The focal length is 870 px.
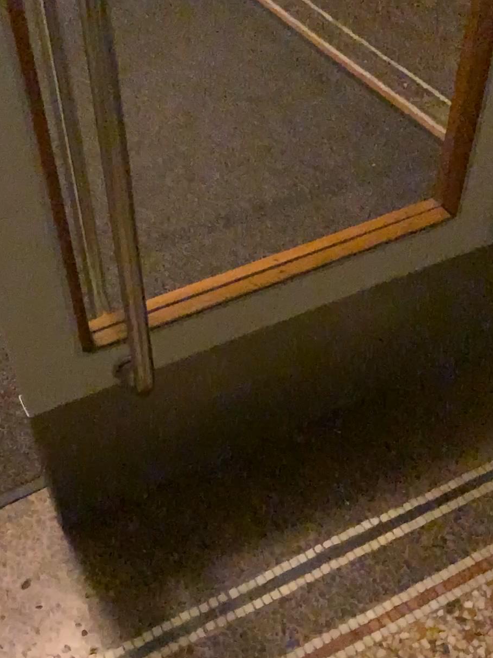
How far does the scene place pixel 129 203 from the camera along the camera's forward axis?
1.17m

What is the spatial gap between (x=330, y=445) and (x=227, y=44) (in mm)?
1509

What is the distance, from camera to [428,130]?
7.50 ft

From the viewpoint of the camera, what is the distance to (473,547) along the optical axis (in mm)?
1477

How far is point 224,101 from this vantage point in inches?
95.3

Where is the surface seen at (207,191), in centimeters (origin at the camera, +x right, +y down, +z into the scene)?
(-10, -34, 214)

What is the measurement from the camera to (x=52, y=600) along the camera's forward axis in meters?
1.41

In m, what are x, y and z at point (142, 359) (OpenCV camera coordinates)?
(-0.14, 0.04, 1.18)

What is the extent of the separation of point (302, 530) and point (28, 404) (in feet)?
1.77

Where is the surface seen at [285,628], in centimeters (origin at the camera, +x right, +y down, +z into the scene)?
(6, 47, 138)

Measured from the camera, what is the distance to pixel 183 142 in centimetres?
229

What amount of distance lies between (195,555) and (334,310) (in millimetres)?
473

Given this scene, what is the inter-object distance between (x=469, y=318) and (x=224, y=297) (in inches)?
22.0

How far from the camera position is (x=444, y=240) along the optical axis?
144cm

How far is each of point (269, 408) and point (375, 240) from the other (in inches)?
14.3

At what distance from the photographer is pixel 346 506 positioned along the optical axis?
5.03 ft

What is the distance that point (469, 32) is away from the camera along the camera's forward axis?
120cm
